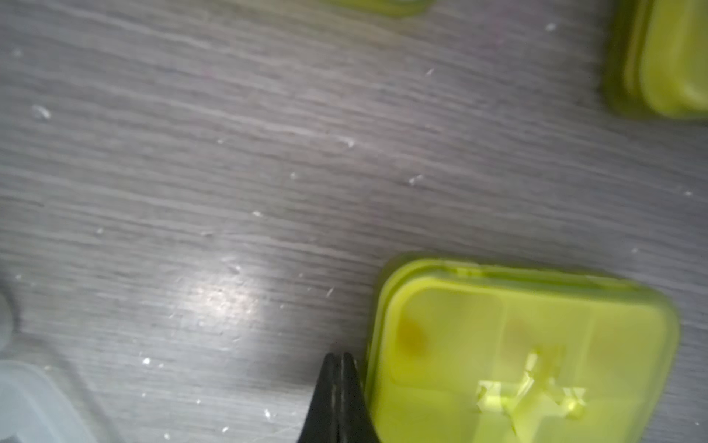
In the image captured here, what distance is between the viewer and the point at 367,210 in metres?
0.084

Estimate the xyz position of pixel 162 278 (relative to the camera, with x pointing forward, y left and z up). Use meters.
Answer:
(0.086, 0.063, -0.018)

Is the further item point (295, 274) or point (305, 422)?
point (295, 274)

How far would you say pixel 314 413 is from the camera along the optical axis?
0.065 metres

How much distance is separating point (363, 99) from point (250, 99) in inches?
1.34

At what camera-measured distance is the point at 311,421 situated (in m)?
0.063

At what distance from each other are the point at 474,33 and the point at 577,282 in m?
0.087

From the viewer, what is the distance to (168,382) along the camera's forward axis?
94 mm

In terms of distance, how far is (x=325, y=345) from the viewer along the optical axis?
94 mm

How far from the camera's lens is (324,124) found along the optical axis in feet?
0.252

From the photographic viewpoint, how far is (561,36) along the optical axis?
74 mm

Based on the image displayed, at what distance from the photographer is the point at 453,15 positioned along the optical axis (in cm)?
7.2

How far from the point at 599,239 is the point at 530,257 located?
0.083 ft

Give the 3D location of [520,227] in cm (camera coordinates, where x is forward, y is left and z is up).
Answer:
(8.7, -6.2, -0.2)

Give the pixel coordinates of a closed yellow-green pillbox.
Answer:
(517,345)

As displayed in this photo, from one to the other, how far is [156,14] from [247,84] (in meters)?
0.029
